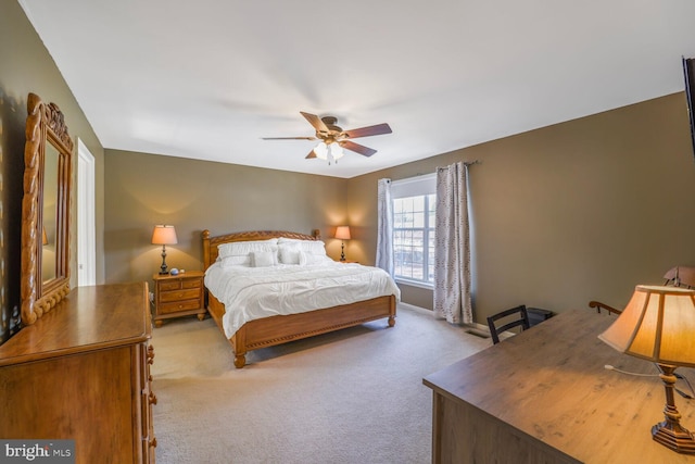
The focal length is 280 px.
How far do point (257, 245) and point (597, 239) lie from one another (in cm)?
445

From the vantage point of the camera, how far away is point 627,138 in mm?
2646

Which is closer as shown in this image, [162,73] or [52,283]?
[52,283]

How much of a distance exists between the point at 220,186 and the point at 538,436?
4.97 metres

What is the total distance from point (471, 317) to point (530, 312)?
0.82 m

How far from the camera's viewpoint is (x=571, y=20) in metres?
1.58

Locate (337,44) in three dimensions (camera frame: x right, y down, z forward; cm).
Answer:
(-6, -117, 177)

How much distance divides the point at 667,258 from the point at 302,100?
11.3 feet

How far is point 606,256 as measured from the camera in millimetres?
2779

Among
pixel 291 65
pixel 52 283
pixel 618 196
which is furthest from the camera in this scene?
pixel 618 196

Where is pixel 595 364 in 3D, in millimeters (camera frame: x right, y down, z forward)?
(1157, 618, 1326)

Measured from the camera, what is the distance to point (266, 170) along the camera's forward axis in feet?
17.1

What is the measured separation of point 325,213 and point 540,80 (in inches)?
167

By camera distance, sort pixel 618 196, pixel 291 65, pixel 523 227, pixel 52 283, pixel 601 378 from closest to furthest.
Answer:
1. pixel 601 378
2. pixel 52 283
3. pixel 291 65
4. pixel 618 196
5. pixel 523 227

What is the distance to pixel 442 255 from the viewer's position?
165 inches

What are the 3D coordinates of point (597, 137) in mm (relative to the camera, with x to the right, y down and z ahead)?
(2479, -936, 2816)

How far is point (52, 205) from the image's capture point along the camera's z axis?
1.62 metres

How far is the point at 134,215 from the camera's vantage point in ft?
13.6

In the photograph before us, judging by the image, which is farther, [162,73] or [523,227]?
[523,227]

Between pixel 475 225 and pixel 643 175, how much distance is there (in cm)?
166

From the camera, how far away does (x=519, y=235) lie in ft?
11.2

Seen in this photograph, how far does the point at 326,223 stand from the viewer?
19.4 feet

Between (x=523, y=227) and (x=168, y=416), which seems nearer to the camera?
(x=168, y=416)
